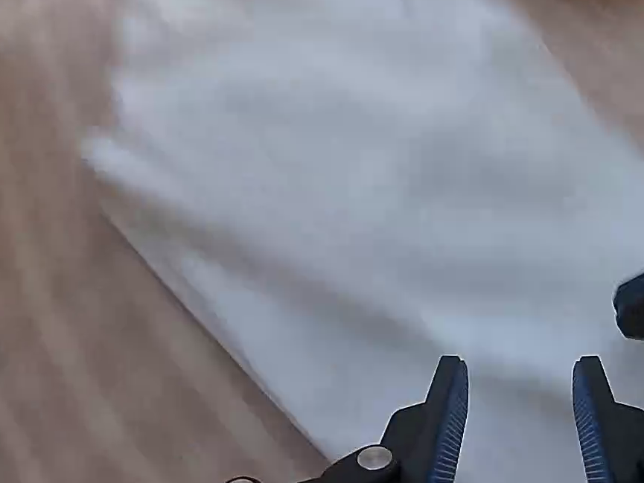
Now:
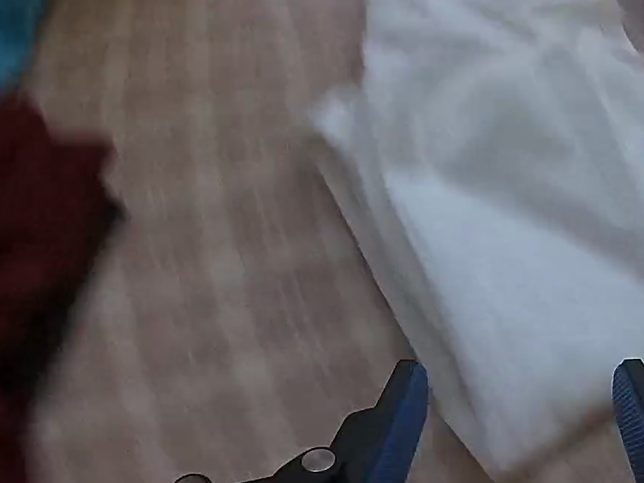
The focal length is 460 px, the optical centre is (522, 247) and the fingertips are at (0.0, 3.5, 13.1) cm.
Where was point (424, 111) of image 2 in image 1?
[195, 117]
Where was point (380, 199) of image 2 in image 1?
[168, 216]
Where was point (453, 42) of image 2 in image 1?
[210, 39]
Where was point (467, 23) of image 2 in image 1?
[222, 14]
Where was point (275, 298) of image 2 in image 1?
[107, 355]
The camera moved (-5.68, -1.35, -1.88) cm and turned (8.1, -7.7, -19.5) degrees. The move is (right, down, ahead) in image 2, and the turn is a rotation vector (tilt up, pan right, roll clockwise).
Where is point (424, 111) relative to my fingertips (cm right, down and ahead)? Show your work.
Same point in image 1: (195, 117)
Lens distortion: too large to triangulate
Depth by eye ~ 20.0 cm
Right of the camera ~ -4.5 cm
Down from the camera ~ -6.2 cm
From the fingertips = (right, down, depth) - fingertips = (-4.5, -6.2, 20.0) - (0.0, 3.5, 13.1) = (-4.5, -9.7, 6.9) cm
Is that point where the fingertips would close? no
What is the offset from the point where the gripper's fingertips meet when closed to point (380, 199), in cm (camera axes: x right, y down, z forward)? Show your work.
Same point in image 1: (168, 216)
Lens distortion: too large to triangulate
Depth by eye ~ 17.6 cm
Right of the camera ~ -5.6 cm
Down from the camera ~ -1.9 cm
From the fingertips = (right, down, depth) - fingertips = (-5.6, -1.9, 17.6) - (0.0, 3.5, 13.1) = (-5.6, -5.4, 4.5) cm
Is that point where the fingertips would close? no
